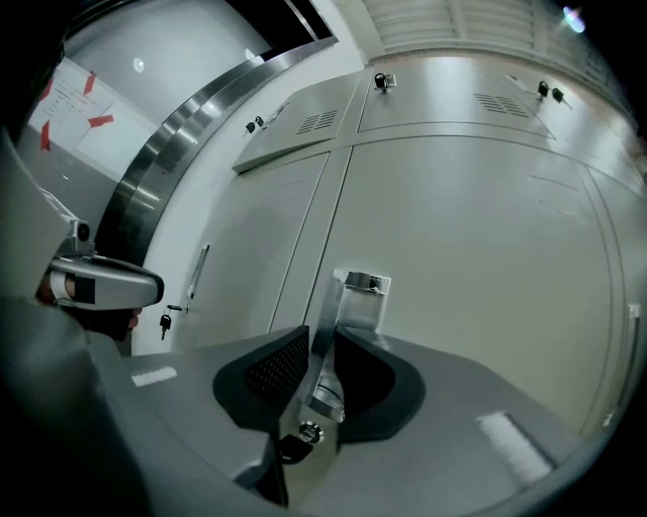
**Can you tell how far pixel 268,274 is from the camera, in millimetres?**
Around 150 mm.

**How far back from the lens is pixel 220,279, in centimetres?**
Pixel 220,279 sits about 19.3 cm away.

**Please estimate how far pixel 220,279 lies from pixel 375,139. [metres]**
~0.270 m

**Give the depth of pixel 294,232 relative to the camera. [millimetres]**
I'd say 153 mm.

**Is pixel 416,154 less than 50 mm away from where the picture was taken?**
No.

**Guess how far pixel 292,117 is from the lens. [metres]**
Depth: 0.277 m.

